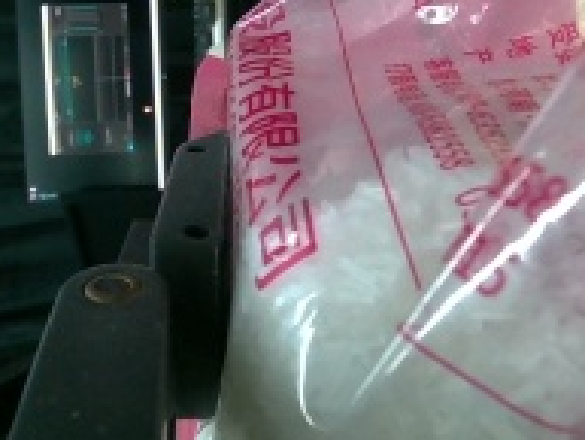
- the spot at 83,223 distance from lens: 1.8 metres
- lens-to-spot at 10,335 distance: 2.1 metres
- the spot at 56,113 depth estimate: 1.6 metres
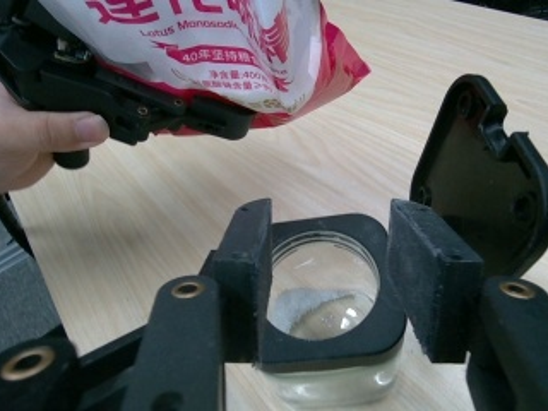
- the spot at 406,261 distance from lens: 0.1 metres
- lens-to-spot at 69,105 distance: 0.2 metres
- the spot at 88,137 depth estimate: 0.2 metres
